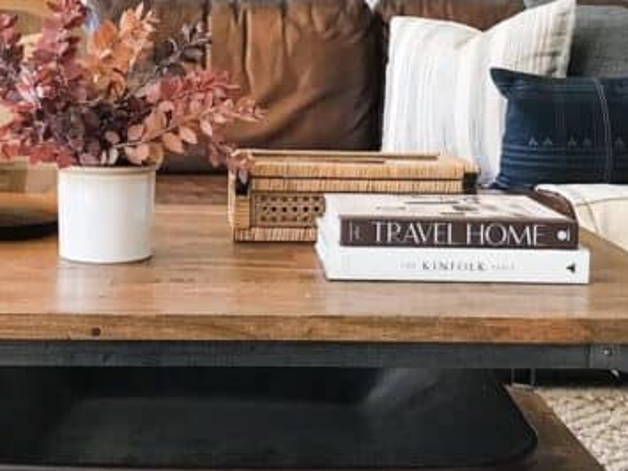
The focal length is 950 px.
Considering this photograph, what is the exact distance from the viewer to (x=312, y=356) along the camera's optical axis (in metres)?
0.83

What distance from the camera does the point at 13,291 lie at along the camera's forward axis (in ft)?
2.81

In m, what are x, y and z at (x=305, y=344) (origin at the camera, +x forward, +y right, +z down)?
(0.82, -0.01, 0.09)

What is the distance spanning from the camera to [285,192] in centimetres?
112

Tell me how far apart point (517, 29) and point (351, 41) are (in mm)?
409

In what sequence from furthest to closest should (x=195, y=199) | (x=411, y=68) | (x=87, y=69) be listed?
(x=411, y=68) → (x=195, y=199) → (x=87, y=69)

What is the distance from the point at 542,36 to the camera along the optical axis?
2138 millimetres

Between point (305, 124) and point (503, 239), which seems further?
point (305, 124)

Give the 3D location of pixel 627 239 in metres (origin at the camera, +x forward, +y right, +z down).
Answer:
(1.80, 0.58, 0.01)

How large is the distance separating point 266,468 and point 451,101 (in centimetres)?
141

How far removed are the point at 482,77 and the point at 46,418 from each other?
136 cm

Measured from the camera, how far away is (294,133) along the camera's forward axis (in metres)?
2.29

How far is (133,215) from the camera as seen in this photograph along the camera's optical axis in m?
0.98

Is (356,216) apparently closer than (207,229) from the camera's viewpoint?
Yes

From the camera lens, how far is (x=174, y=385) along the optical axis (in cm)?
119

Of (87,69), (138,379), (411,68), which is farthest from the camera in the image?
(411,68)

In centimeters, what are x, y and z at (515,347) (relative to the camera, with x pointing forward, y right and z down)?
(84, 17, 10)

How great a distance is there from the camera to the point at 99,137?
0.95 meters

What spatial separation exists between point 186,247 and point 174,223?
150 mm

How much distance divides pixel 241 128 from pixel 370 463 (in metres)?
1.41

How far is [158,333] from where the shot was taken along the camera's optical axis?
795 millimetres

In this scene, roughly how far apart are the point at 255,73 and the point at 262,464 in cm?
151

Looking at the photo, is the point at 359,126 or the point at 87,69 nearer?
the point at 87,69
